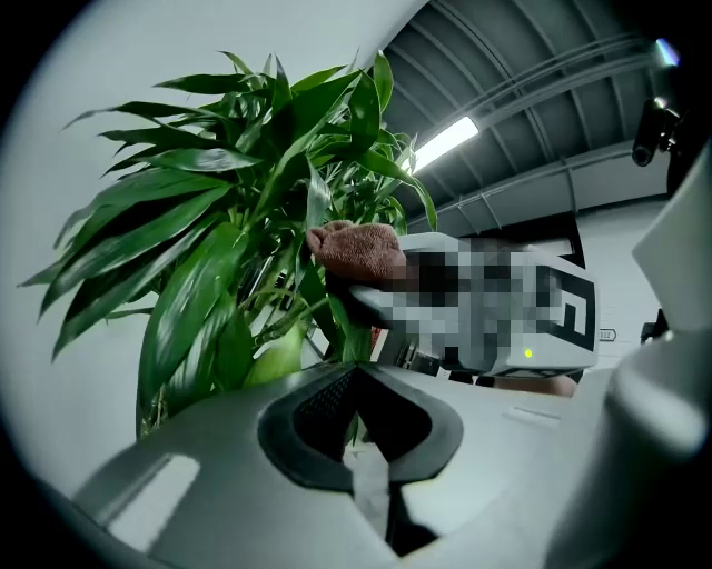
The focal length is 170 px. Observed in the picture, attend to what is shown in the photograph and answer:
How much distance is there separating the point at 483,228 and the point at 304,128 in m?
2.54

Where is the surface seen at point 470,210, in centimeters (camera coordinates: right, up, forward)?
(143.1, 88.5, 176.8)

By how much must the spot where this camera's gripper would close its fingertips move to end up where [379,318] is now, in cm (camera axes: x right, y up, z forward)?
(1.2, 2.4, 2.1)

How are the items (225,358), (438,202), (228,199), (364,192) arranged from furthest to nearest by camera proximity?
(438,202)
(364,192)
(228,199)
(225,358)

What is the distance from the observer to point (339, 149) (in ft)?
0.80

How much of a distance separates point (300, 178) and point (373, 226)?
7.01 inches

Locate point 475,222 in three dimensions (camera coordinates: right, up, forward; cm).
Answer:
(159.5, 77.8, 188.6)

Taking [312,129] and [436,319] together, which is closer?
[436,319]

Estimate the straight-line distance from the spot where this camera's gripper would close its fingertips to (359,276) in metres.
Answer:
0.06

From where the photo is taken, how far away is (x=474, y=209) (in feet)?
5.65

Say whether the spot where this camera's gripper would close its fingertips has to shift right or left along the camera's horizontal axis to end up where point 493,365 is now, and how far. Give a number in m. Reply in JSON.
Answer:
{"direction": "right", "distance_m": 0.085}

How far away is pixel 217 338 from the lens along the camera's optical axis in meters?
0.12

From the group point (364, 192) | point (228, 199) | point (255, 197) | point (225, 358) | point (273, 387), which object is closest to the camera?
point (273, 387)

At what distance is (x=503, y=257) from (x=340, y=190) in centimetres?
28.3

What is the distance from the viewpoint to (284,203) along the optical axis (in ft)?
0.80

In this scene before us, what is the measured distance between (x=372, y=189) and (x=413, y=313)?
0.897ft

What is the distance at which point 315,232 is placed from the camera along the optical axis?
113 mm

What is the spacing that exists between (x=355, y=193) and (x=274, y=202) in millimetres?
165

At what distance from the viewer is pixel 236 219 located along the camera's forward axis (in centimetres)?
19.0

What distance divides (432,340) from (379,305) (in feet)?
0.15

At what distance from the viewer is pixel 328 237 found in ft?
0.35

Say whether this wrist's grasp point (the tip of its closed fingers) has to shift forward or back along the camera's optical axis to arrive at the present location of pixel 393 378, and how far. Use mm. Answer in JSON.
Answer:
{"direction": "back", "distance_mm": 32}

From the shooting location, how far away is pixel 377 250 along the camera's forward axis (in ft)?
0.36

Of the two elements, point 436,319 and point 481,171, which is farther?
point 481,171

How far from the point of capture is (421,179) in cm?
206.4

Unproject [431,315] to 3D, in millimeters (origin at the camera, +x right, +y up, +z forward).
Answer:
(57, -25, 118)
